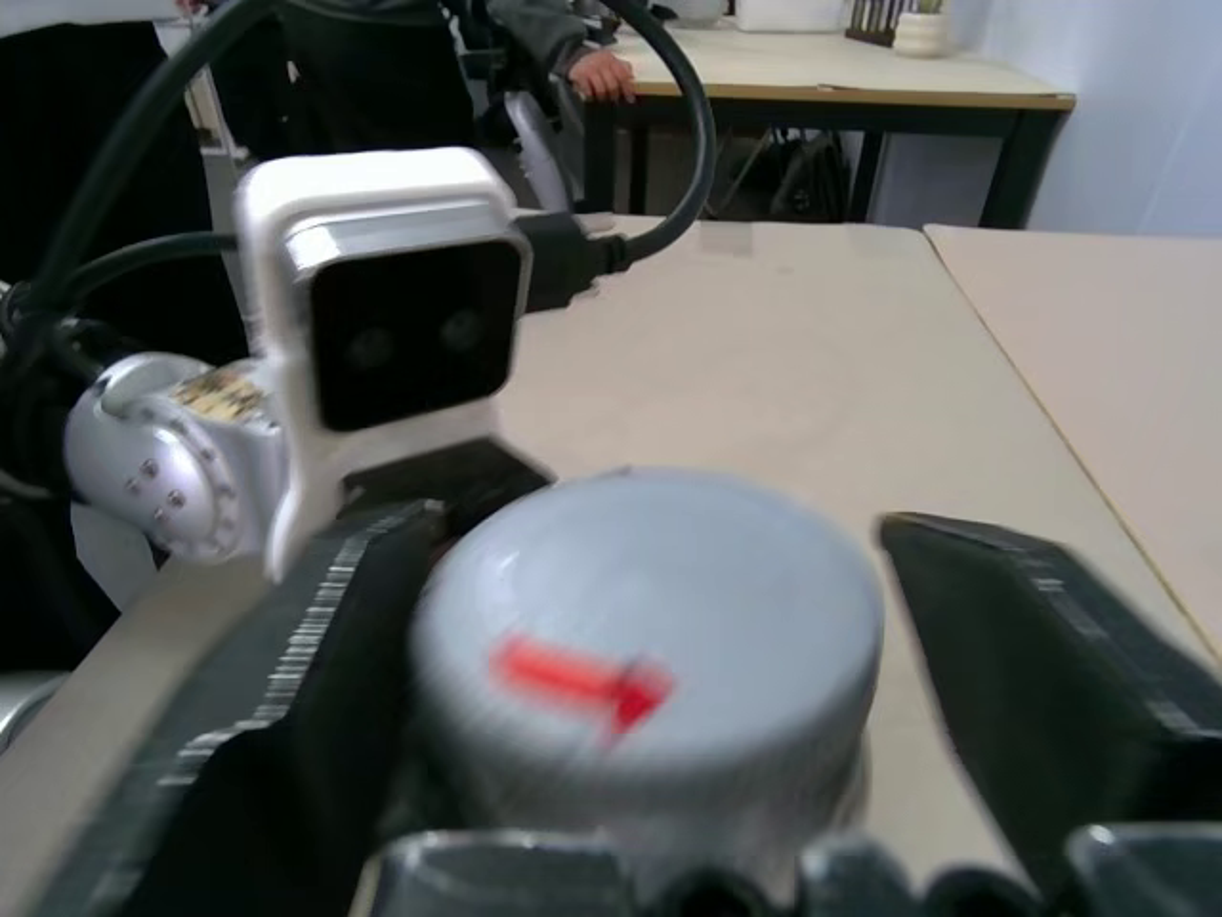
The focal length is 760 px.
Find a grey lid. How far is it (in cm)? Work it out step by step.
Location: (684, 574)
Endpoints: (416, 628), (881, 610)
Apparent size = sqrt((881 - 416)**2 + (628 - 610)**2) = 465 px
Real size ~ 4.7 cm
Depth = focal length * real size / apparent size = 760 * 4.7 / 465 = 7.7 cm
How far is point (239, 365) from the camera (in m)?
0.240
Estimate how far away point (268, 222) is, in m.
0.121
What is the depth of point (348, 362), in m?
0.133
